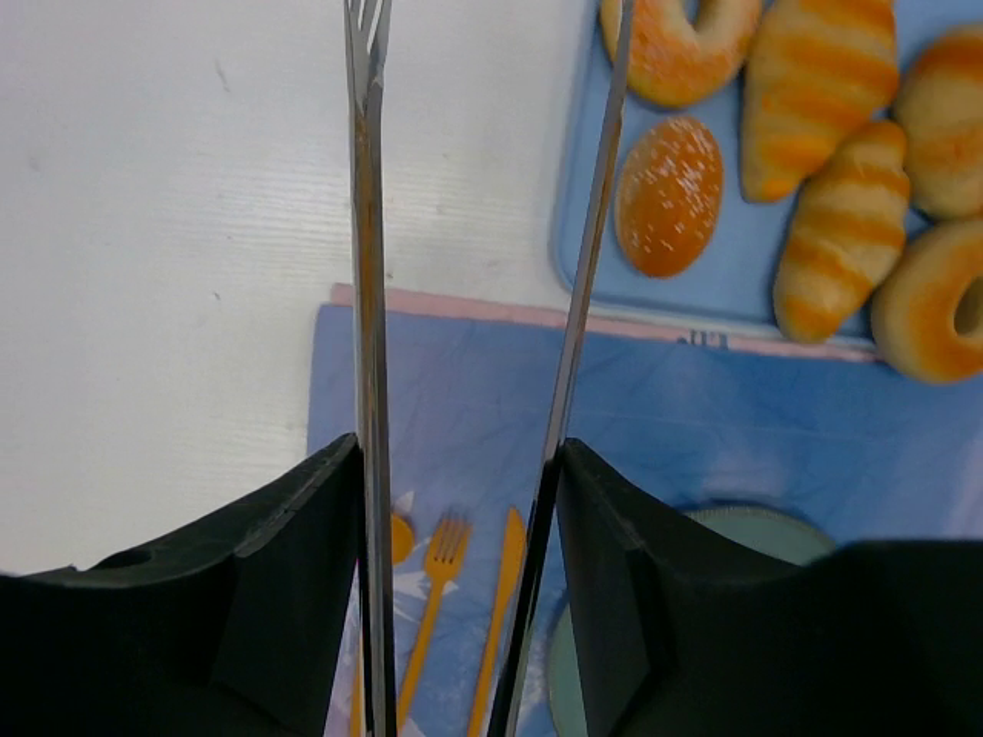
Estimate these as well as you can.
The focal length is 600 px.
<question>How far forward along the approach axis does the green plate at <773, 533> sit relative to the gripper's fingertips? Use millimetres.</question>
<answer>83 millimetres.</answer>
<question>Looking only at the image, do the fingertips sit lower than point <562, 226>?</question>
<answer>Yes.</answer>
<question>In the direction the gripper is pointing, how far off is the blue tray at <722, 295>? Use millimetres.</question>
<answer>185 millimetres.</answer>
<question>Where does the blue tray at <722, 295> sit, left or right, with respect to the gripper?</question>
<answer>Right.</answer>
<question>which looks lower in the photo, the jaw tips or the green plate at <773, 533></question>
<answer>The green plate at <773, 533>.</answer>
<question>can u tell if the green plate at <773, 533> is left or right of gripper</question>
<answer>Right.</answer>
